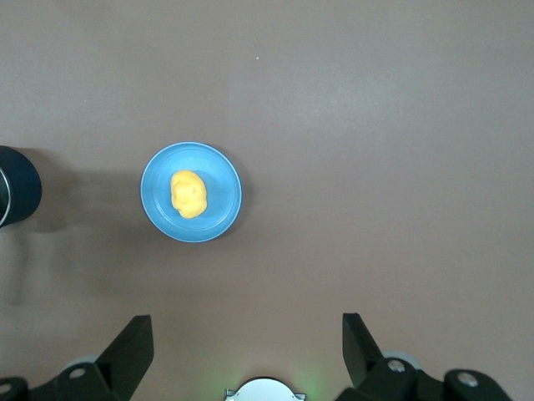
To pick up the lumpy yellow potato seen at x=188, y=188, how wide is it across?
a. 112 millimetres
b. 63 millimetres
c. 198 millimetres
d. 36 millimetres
b

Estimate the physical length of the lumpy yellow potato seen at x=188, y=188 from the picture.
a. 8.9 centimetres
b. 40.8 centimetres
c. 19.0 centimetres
a

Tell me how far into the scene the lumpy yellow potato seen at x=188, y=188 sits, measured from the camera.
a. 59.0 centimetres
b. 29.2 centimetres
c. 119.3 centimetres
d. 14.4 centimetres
a

